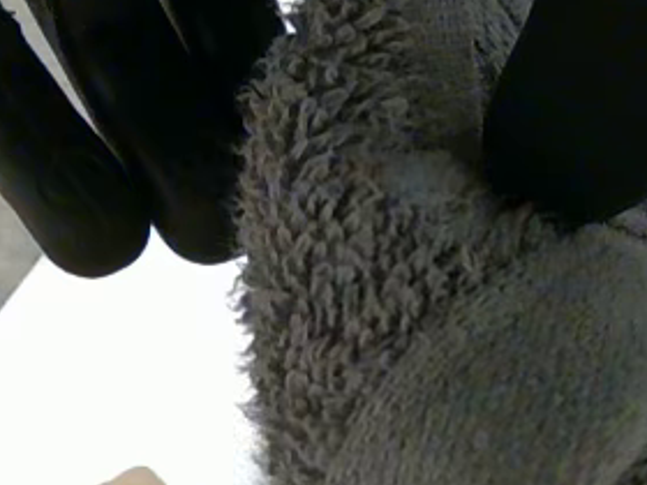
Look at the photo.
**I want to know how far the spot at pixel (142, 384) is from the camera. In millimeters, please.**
409

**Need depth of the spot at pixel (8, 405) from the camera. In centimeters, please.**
47.6

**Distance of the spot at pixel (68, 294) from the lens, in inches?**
20.2

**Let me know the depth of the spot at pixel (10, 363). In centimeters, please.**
50.7

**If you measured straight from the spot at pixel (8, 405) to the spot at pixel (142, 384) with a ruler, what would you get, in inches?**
4.4

